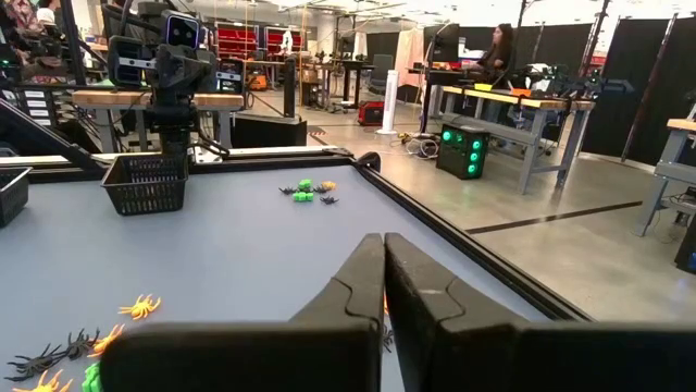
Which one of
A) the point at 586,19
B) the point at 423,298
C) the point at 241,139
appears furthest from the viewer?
the point at 586,19

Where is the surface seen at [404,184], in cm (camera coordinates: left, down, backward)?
(-51.9, -10.1, -323.9)

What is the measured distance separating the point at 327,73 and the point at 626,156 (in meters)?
3.934

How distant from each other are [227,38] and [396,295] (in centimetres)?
500.3

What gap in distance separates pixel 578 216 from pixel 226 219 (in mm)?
3038

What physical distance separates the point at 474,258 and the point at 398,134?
4393mm

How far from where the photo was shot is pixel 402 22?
183.26 inches

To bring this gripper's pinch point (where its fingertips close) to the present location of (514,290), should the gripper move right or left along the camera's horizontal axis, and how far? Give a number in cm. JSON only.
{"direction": "right", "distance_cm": 18.2}

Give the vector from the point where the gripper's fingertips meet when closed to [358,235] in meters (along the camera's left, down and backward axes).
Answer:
(-0.005, 0.039, -0.398)

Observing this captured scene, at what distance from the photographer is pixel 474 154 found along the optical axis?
3425 mm

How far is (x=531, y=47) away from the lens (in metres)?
4.081

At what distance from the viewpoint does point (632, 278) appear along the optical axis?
1.979 metres

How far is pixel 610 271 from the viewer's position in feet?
6.701

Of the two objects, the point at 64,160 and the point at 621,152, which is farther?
the point at 621,152

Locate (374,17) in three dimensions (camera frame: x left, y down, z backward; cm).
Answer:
(-36.7, -236.3, -469.8)

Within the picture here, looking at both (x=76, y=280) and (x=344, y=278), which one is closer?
(x=344, y=278)

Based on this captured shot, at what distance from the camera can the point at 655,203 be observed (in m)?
2.478

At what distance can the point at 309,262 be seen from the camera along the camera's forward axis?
1.414 feet

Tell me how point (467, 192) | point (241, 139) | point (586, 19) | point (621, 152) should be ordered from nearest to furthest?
point (241, 139), point (467, 192), point (586, 19), point (621, 152)

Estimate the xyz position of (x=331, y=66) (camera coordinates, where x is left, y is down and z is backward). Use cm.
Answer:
(22.2, -178.5, -491.6)

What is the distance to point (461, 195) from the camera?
3.073m

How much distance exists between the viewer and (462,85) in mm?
3540

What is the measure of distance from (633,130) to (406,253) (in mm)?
5299

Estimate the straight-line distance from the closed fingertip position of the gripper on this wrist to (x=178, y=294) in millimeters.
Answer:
320

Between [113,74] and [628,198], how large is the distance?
13.204 ft

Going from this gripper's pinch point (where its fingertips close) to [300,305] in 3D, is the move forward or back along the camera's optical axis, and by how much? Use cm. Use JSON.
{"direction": "forward", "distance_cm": 24.6}

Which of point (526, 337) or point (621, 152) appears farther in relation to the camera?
point (621, 152)
